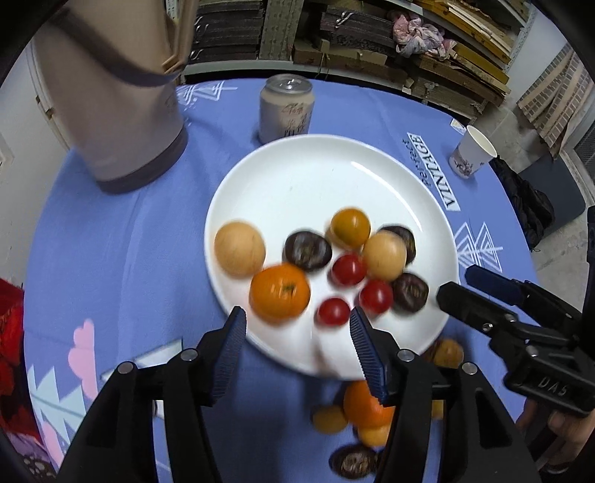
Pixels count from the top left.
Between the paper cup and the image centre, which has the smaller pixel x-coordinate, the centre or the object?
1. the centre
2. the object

1.

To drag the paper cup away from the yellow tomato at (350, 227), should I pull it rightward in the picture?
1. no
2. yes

2.

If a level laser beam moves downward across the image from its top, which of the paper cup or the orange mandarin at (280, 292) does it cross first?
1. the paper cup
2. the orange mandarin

1.

